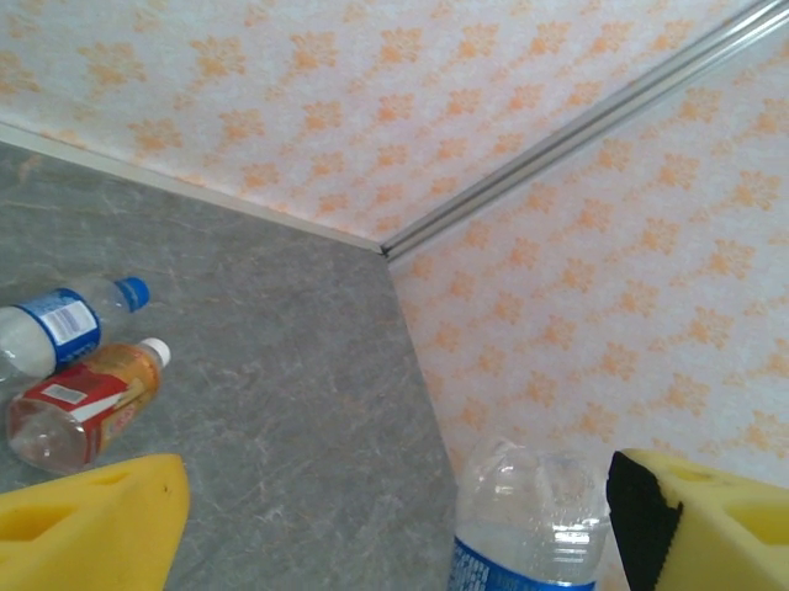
Q1. Left/right offset of the blue cap at (x=132, y=288) with respect to the end effector? Tell me briefly.
A1. Just about 23.5 centimeters to the left.

Q2. What's nearer the fingertips, the bottle at (x=64, y=421) or the white cap at (x=154, y=344)? Answer in a sentence.
A2. The bottle is the closer one.

Q3. Is the blue label at (x=62, y=313) to your left, gripper-wise? Answer yes or no.
A3. yes

Q4. Please estimate how far the blue label at (x=62, y=313) lies ahead of the gripper tips along its pointing axis. Tell me briefly.
A4. Around 24.1 centimeters to go.

Q5. Would the blue cap at (x=132, y=288) remain out ahead of the end effector after it moves 20 centimeters forward? Answer yes or no.
A5. yes

